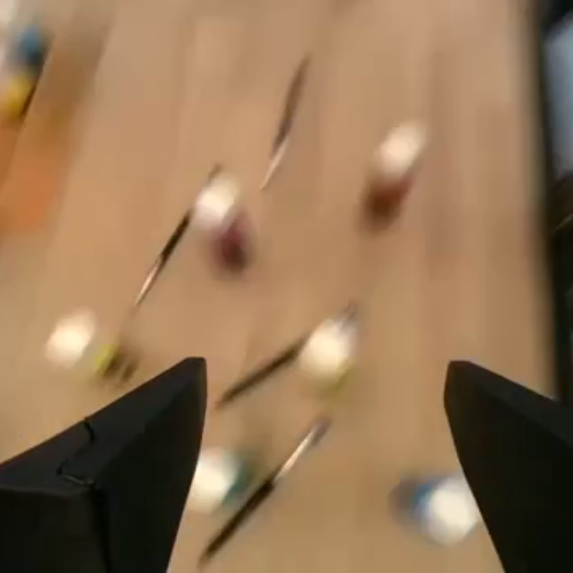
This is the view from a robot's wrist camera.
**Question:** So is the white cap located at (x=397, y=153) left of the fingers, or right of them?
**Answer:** Right.

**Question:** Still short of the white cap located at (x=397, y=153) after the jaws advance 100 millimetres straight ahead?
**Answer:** yes

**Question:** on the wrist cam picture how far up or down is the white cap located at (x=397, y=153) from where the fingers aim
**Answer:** 23 millimetres up in the tool frame.

